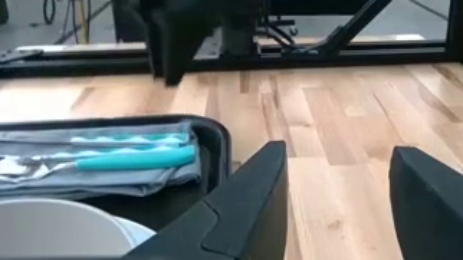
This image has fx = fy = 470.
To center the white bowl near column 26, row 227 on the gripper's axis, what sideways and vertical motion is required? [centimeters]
17.4 cm to the left, 12.4 cm down
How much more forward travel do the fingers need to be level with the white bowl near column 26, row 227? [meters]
roughly 0.135 m
